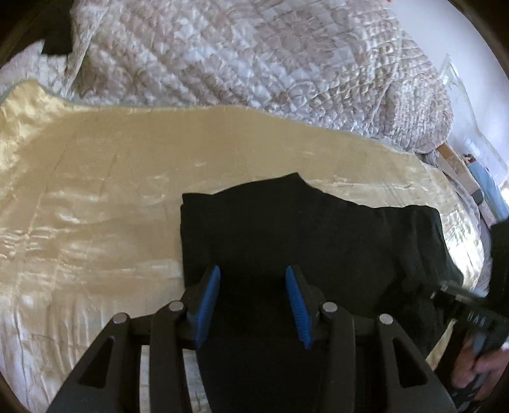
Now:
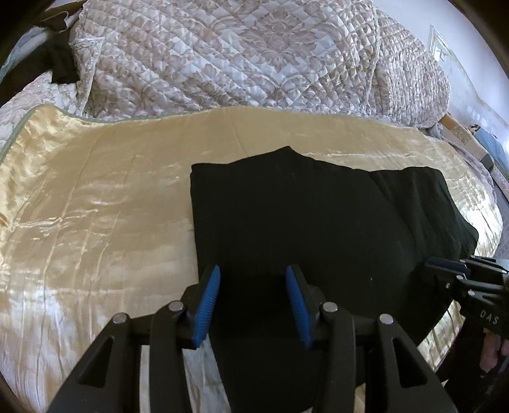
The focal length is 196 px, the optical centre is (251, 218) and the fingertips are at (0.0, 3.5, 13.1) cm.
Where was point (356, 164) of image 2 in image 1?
[361, 196]
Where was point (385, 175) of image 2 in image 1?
[387, 212]
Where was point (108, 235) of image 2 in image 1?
[80, 268]
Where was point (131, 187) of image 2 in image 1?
[108, 201]
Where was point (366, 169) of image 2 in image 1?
[371, 205]
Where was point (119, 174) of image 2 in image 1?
[95, 181]
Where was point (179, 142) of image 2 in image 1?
[169, 144]
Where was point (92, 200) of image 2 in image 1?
[62, 214]
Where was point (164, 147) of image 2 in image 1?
[151, 149]
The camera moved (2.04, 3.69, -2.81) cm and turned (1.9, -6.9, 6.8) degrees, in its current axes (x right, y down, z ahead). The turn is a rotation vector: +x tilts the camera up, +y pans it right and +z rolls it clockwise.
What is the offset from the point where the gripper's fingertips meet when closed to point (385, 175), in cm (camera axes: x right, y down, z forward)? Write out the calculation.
Match in image 1: (387, 212)
Lens distortion: large, but it has little effect on this depth
Without the rotation = (387, 212) rotated by (-1.9, 6.9, -6.8) degrees = (423, 199)
Shift in x = 423 − 385 = 38 px
Pixels from centre = 423 − 251 = 172 px
Depth = (focal length × move right − pixels from centre × move ahead) ÷ shift = (196 × 2.04 − 172 × (-2.81)) ÷ 38 = (399.84 − (-483.32)) ÷ 38 = 883.16 ÷ 38 = 23.2 cm
Right of the camera ≈ 19.4 cm
Down from the camera ≈ -6.3 cm
From the fingertips = (right, down, depth) − fingertips = (19.4, -6.3, 23.2) − (0.0, 3.5, 13.1) = (19.4, -9.8, 10.1) cm
Between the fingers? no
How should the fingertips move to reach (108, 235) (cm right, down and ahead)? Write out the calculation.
Match in image 1: (80, 268)
Lens distortion: too large to triangulate
Estimated depth ≈ 13.7 cm
Right of the camera ≈ -12.5 cm
Down from the camera ≈ 1.5 cm
From the fingertips = (right, down, depth) − fingertips = (-12.5, 1.5, 13.7) − (0.0, 3.5, 13.1) = (-12.5, -2.0, 0.6) cm
Between the fingers? no
